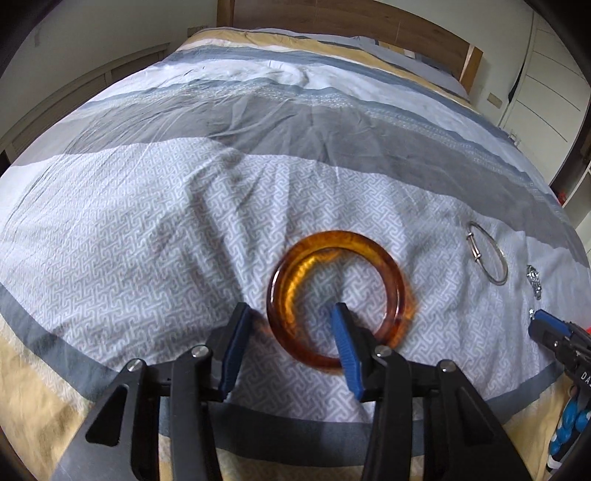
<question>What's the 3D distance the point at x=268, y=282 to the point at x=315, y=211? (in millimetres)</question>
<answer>~58 mm</answer>
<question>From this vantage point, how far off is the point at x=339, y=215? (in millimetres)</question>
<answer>~145 mm</answer>
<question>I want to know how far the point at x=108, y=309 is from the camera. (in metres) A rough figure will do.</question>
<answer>~0.09 m</answer>
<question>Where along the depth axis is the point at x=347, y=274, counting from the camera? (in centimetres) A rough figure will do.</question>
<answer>~12 cm</answer>
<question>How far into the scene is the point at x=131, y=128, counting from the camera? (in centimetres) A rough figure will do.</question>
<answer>~20 cm</answer>
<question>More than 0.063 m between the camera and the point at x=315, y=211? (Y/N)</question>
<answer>Y</answer>
